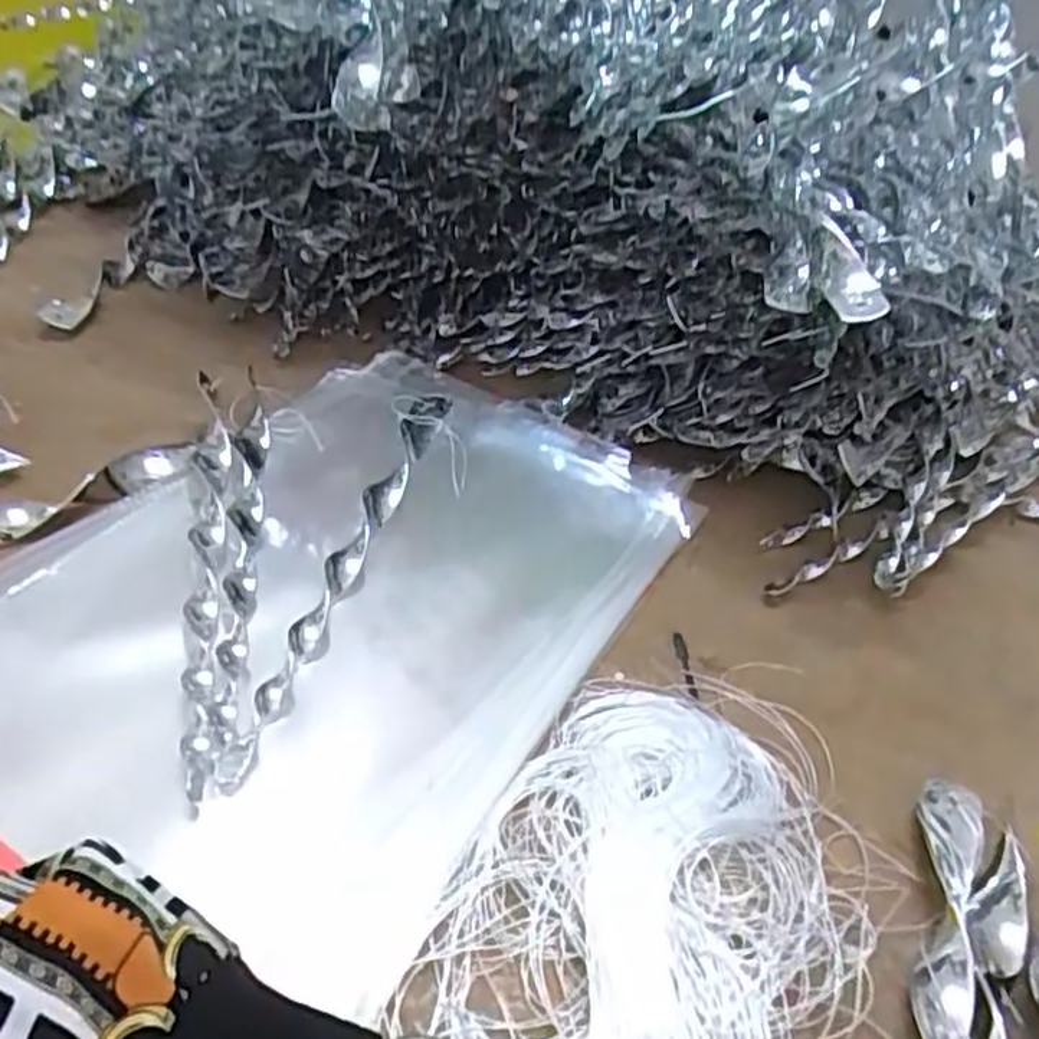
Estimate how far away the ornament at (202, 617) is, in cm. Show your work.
Endpoints: (215, 386), (191, 803)
Real size ≈ 20.0 cm
Size in pixels = √((215 − 191)² + (803 − 386)²) = 418 px
Focal length ≈ 940 px
Distance = focal length × real size ÷ size in pixels = 940 × 20.0 ÷ 418 = 45.0 cm
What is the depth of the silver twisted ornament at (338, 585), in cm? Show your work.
Endpoints: (438, 397), (225, 792)
Real size ≈ 22.3 cm
Size in pixels = √((438 − 225)² + (792 − 397)²) = 449 px
Distance = focal length × real size ÷ size in pixels = 940 × 22.3 ÷ 449 = 46.7 cm
